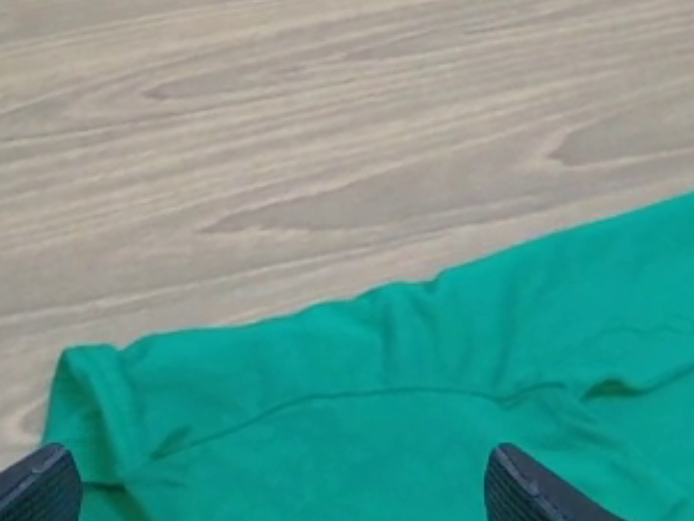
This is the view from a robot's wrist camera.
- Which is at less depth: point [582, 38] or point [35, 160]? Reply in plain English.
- Between point [582, 38] and point [35, 160], the one that comes first in depth is point [35, 160].
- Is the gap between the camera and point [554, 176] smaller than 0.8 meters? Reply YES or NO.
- YES.
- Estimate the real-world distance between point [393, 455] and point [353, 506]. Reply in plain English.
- The straight-line distance between point [393, 455] and point [353, 506] is 0.029 meters.
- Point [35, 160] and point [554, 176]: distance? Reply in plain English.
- A straight line from point [35, 160] to point [554, 176] would be 0.268 meters long.
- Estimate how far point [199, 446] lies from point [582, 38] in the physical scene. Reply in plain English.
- Point [582, 38] and point [199, 446] sit about 0.334 meters from each other.
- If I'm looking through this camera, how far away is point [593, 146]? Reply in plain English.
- The distance between the lens and point [593, 146] is 0.501 meters.
